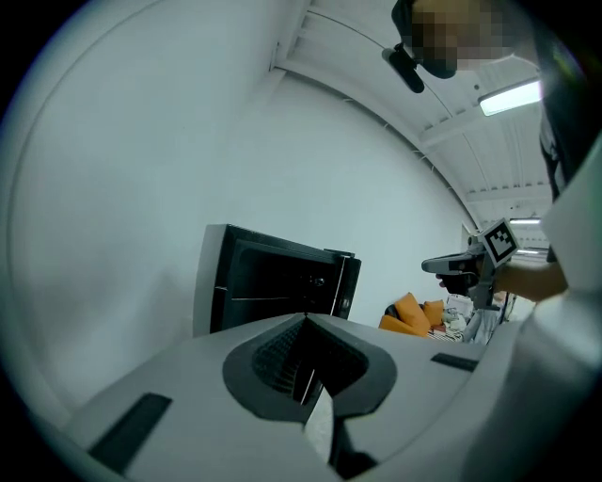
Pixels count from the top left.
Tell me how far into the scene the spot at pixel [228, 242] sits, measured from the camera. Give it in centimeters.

21.7 cm

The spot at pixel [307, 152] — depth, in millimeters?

1043 mm

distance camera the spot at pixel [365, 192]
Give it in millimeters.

1210 mm

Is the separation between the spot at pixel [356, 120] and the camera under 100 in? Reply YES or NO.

YES

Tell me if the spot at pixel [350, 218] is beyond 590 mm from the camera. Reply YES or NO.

YES

